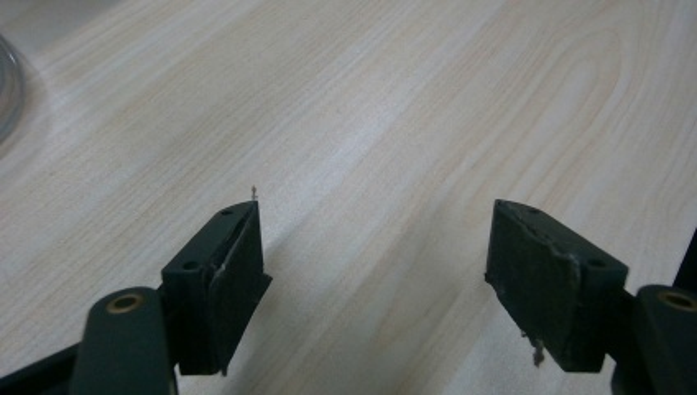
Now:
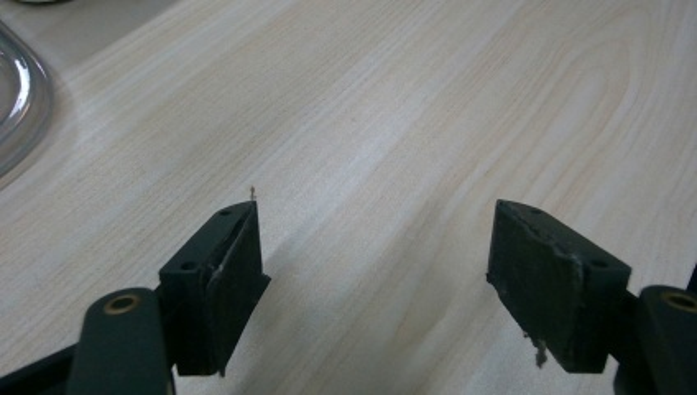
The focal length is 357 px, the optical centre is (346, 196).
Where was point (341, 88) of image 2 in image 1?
[325, 78]
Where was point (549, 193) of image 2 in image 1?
[538, 186]
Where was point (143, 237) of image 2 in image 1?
[119, 233]
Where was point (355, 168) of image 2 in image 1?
[339, 161]
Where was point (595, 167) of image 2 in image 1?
[585, 159]
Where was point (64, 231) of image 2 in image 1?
[36, 226]
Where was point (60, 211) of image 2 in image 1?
[31, 206]
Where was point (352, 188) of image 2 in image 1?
[336, 181]
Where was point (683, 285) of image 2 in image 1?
[670, 280]
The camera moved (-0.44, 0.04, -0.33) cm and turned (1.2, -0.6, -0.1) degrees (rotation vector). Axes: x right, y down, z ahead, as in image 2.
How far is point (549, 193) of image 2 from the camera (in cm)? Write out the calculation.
Same point in image 1: (538, 186)
Lens distortion: small
Corrected for the turn = (538, 186) rotated by (-1.2, 0.6, 0.1) degrees = (543, 194)
Disparity in x = 543 - 549 = -6 px, too small to triangulate
Depth by eye: about 13.2 cm
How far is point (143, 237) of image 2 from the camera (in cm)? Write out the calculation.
Same point in image 1: (119, 233)
Lens distortion: small
Corrected for the turn = (119, 233) rotated by (-1.2, 0.6, 0.1) degrees = (124, 240)
Disparity in x = 124 - 143 = -19 px
Pixels from centre = 124 - 346 = -222 px
Depth = (focal length * move right - pixels from centre * move ahead) / disparity = (357 * (-0.44) - (-222) * (-0.33)) / (-19) = (-157.08 - 73.26) / (-19) = -230.34 / (-19) = 12.1 cm
